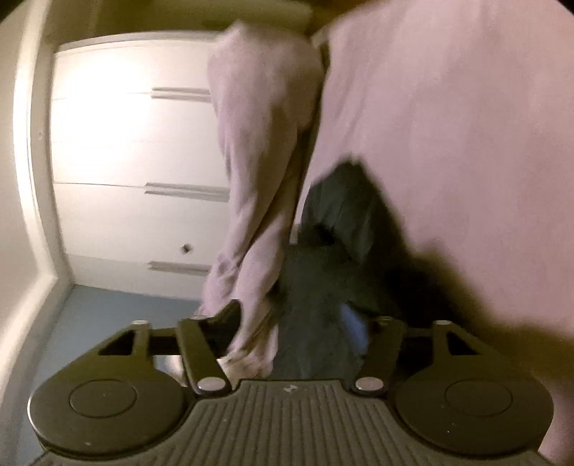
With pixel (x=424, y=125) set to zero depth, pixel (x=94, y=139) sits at 1.44 m.
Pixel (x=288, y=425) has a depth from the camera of 0.04 m.
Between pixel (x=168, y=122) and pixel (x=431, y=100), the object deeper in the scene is pixel (x=168, y=122).
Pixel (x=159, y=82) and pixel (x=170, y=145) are 0.52 m apart.
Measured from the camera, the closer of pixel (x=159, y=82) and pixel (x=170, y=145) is pixel (x=159, y=82).
